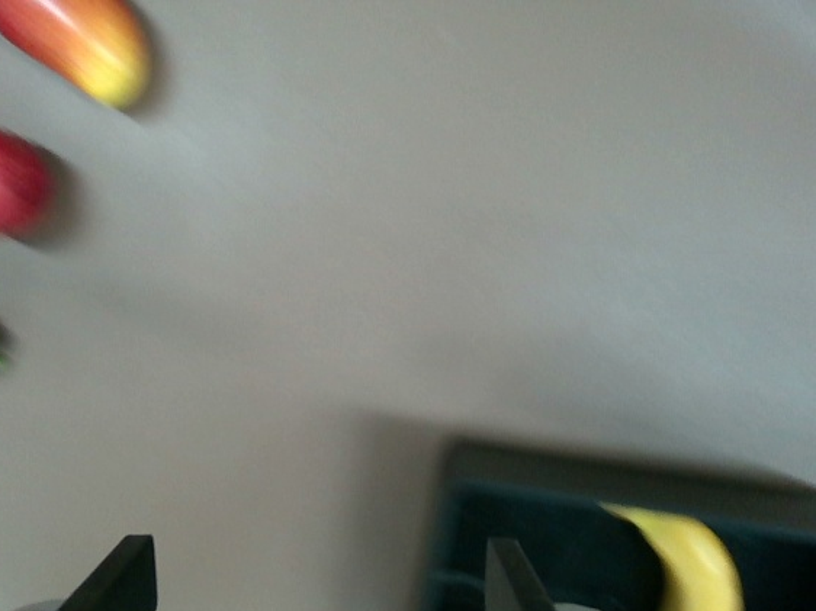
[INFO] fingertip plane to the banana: 20.3 centimeters
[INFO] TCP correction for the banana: Right 24.4 centimeters and down 12.8 centimeters
